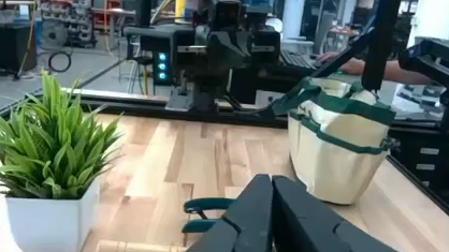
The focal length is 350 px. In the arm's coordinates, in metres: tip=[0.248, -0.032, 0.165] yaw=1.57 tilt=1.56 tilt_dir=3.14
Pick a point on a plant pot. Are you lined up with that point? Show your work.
Plant pot: pixel (52, 222)
Going straight down, the gripper lands: below the image
Gap right in the image ~ -0.161 m
Gap up in the image ~ 0.161 m
Image right, in the arm's axes = (cos(yaw), sin(yaw)) = (cos(1.57), sin(1.57)) = (0.001, 1.000)
Image up, in the arm's axes = (-sin(yaw), cos(yaw)) = (-1.000, 0.001)
Move = gap right * image right + gap up * image up = -0.161 * (0.001, 1.000) + 0.161 * (-1.000, 0.001) = (-0.161, -0.161) m
Goal = tip + move = (0.248, -0.032) + (-0.161, -0.161) = (0.087, -0.193) m
Length of the move = sqrt((-0.161)**2 + (-0.161)**2) = 0.228 m
Lined up (within 0.02 m)? 0.228 >= 0.02, so no
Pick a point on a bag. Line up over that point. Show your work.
Bag: pixel (341, 119)
Going straight down, the gripper lands: below the image
Gap right in the image ~ 0.128 m
Gap up in the image ~ 0.329 m
Image right, in the arm's axes = (cos(yaw), sin(yaw)) = (cos(1.57), sin(1.57)) = (0.001, 1.000)
Image up, in the arm's axes = (-sin(yaw), cos(yaw)) = (-1.000, 0.001)
Move = gap right * image right + gap up * image up = 0.128 * (0.001, 1.000) + 0.329 * (-1.000, 0.001) = (-0.329, 0.128) m
Goal = tip + move = (0.248, -0.032) + (-0.329, 0.128) = (-0.081, 0.096) m
Length of the move = sqrt((-0.329)**2 + 0.128**2) = 0.353 m
Lined up before moving (within 0.02 m)? 0.353 >= 0.02, so no
